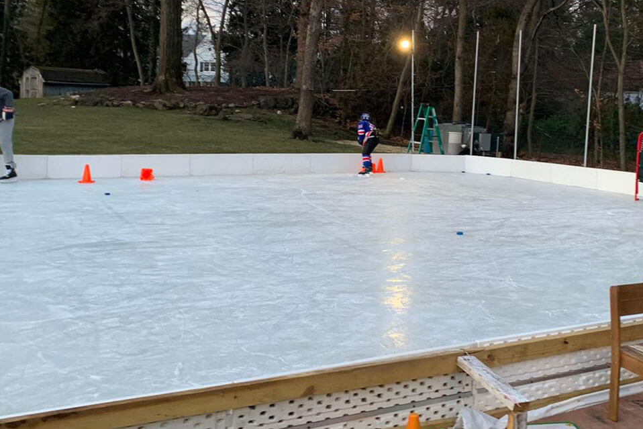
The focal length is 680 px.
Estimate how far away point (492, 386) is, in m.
2.77
